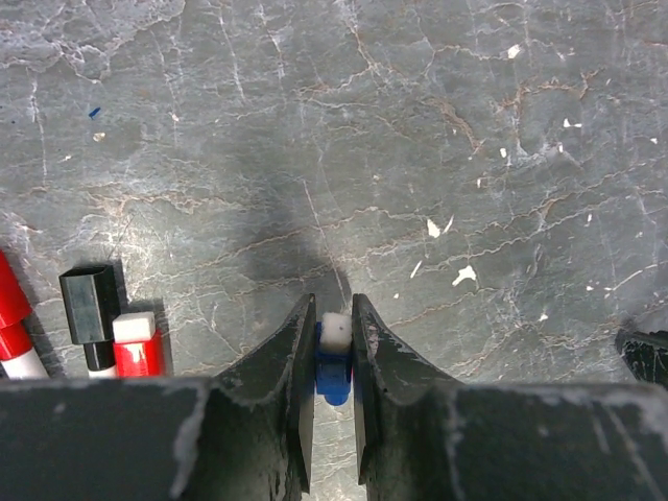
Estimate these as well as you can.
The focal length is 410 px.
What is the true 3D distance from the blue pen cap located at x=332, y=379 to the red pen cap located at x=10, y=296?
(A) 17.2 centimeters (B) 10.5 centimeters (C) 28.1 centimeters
B
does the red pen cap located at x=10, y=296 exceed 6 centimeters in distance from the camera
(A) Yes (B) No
A
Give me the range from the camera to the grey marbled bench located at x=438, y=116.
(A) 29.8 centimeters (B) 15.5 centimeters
B
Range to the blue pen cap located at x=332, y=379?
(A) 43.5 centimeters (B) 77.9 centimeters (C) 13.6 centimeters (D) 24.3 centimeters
C
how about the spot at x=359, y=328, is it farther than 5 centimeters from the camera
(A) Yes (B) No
A
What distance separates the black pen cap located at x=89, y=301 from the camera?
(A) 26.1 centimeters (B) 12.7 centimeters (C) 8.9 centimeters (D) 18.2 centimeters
B
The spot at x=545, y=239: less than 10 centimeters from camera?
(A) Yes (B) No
B
